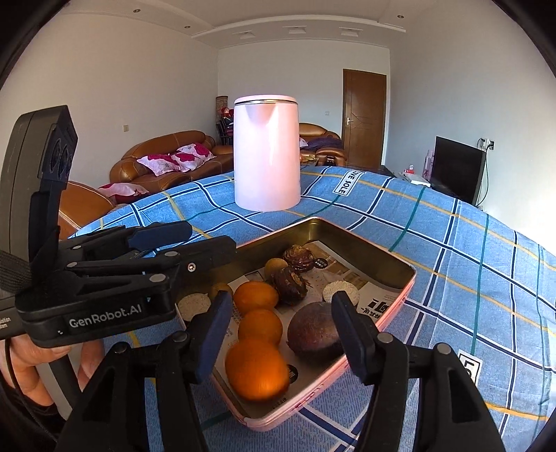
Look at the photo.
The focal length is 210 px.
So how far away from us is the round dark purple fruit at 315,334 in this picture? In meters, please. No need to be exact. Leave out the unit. 0.13
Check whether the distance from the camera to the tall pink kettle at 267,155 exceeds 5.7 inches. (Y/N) Y.
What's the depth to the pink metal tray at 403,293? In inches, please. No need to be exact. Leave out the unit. 6
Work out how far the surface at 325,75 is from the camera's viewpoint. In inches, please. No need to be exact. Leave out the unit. 123
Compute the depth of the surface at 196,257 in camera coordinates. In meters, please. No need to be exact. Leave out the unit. 0.11
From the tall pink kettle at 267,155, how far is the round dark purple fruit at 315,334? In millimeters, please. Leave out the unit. 304
